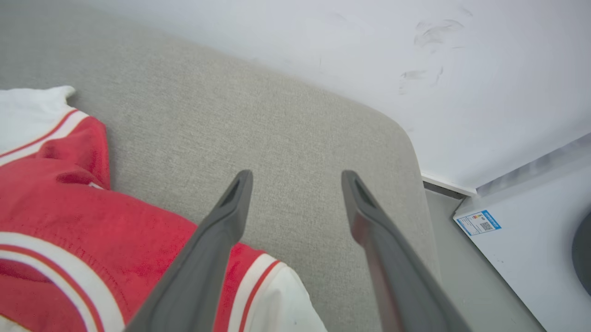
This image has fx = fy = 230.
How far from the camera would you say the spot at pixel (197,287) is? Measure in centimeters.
Estimated at 6.2 centimeters.
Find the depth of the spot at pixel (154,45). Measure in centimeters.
Roughly 32.6 centimeters from the viewpoint.
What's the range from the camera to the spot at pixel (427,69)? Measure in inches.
19.4 inches.
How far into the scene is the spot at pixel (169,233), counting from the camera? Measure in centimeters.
The depth is 16.6 centimeters.
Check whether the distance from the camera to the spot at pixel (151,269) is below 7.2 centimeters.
no
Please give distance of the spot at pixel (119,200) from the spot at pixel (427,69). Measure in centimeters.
Best guess: 58.6 centimeters.
